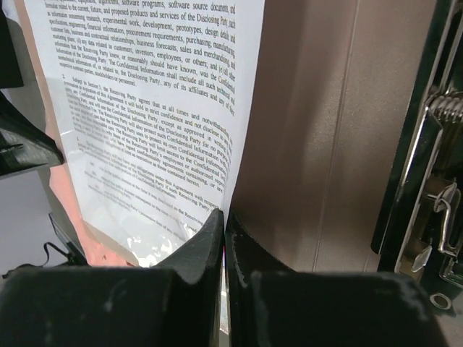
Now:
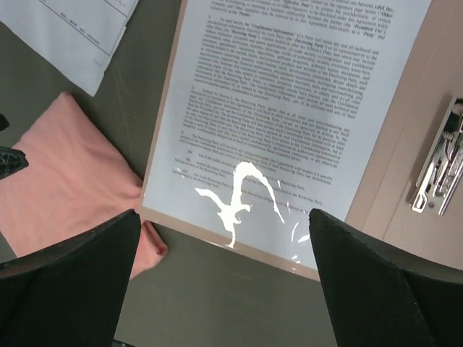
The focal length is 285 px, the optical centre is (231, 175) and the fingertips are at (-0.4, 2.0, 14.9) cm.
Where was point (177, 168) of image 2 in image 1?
[90, 182]
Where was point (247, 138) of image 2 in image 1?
[133, 147]
